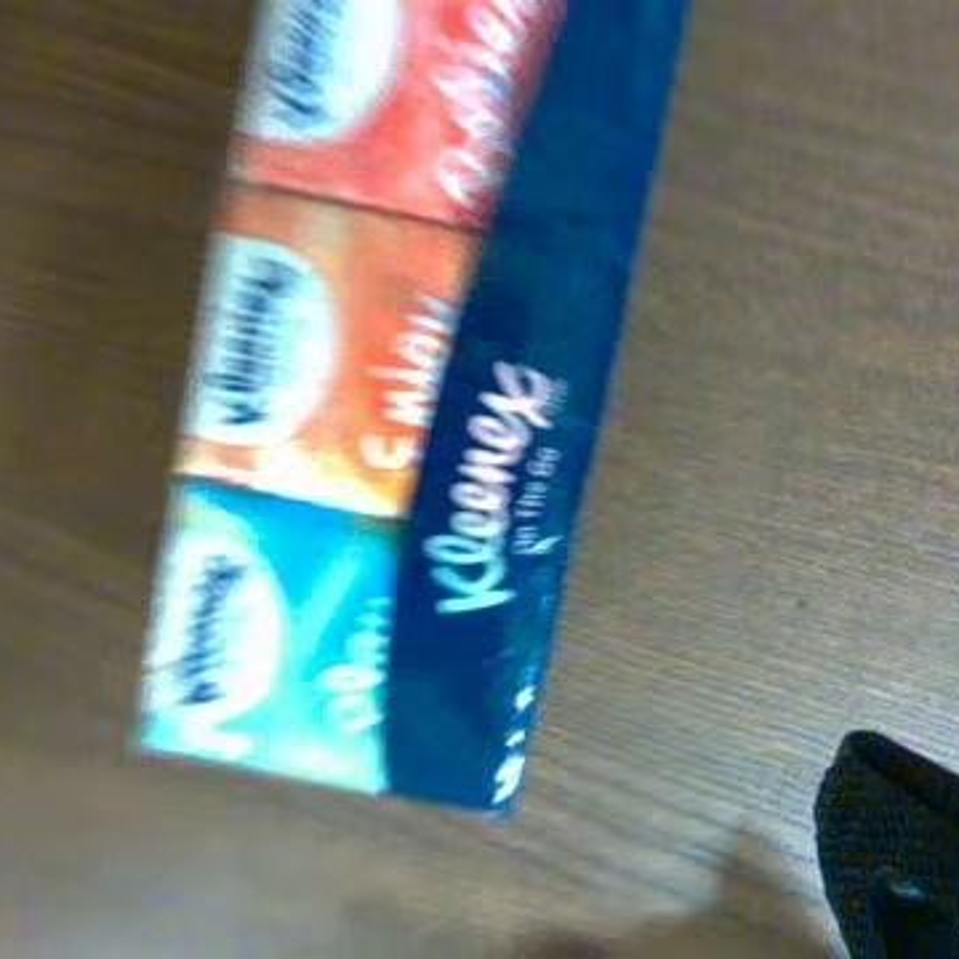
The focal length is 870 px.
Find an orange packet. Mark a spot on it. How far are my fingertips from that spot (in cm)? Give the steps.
Where the fingertips would meet: at (388, 788), depth ≈ 9.5 cm
Orange packet: at (334, 281), depth ≈ 15.2 cm
Forward = object depth − fingertip depth = 15.2 − 9.5 = 5.7 cm
Right of the fingertips ≈ -1.0 cm
Down from the fingertips ≈ -6.9 cm
Distance = √(forward² + right² + down²) = √(5.7² + (-1.0)² + (-6.9)²) = 9.0 cm
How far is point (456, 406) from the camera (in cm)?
15.1
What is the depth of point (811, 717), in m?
0.211
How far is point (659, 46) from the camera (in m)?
0.146
